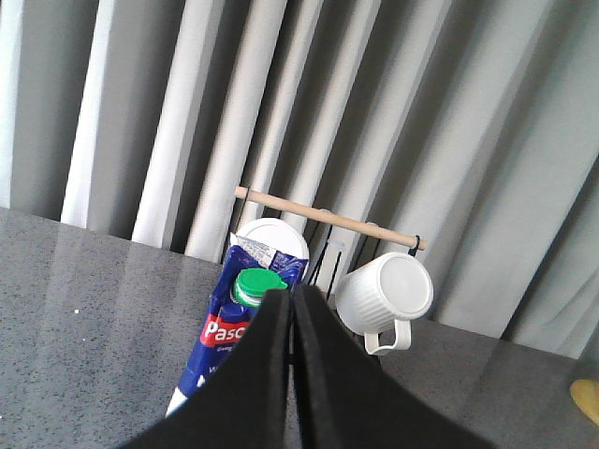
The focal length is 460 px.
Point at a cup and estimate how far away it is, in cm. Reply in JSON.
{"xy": [387, 292], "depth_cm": 50.0}
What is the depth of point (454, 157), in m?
0.670
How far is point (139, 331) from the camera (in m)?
0.531
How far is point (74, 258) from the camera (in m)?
0.626
